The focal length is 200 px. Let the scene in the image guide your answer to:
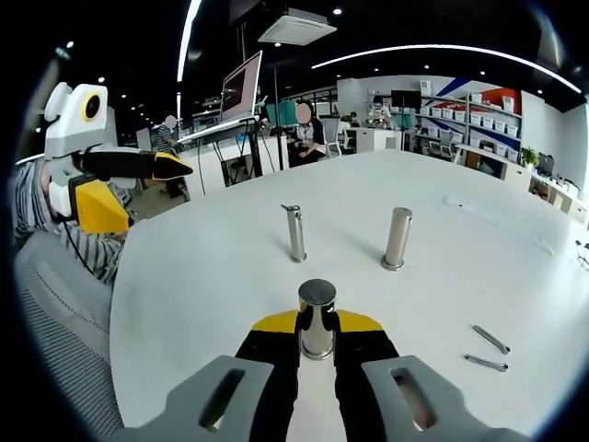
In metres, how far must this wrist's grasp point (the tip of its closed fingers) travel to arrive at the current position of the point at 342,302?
0.05

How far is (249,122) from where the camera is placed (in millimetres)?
504

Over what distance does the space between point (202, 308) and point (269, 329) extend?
11.6 centimetres

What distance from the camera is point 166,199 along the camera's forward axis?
292.4 cm

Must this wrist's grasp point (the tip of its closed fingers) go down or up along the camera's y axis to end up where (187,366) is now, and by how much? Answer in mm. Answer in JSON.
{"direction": "down", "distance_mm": 51}

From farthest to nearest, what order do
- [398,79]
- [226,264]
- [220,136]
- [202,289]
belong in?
[398,79] → [220,136] → [226,264] → [202,289]

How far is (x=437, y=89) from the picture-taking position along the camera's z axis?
11.166 feet

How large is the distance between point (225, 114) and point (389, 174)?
671 mm

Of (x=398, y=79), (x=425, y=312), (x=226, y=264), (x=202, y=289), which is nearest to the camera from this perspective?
(x=425, y=312)

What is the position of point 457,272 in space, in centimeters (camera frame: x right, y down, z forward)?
(17.5, 5.4, 17.0)

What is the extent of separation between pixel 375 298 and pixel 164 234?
353 mm

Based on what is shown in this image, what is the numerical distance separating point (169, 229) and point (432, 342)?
1.364 feet

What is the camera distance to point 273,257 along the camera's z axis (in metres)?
0.23

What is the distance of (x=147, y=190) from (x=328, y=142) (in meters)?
4.54

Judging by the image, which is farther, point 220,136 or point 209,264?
point 220,136

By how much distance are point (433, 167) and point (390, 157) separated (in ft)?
0.61

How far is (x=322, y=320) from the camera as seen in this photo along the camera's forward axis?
0.10 metres

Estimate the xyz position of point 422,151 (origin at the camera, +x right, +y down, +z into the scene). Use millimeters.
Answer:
(3023, -1919, 4159)

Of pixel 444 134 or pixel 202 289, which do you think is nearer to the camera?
pixel 202 289

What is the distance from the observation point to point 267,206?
1.154ft

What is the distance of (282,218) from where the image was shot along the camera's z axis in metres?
0.31

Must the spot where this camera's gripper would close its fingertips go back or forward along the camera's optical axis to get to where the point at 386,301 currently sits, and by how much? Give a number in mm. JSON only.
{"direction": "forward", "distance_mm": 32}

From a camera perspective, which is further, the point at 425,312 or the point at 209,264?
the point at 209,264

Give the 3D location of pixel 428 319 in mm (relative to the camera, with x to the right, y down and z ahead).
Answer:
(106, 82, 130)

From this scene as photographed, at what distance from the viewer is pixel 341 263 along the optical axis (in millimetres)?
208

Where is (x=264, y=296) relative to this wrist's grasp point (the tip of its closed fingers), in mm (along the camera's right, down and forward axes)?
(-44, 6, 48)

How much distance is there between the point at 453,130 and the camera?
11.059 ft
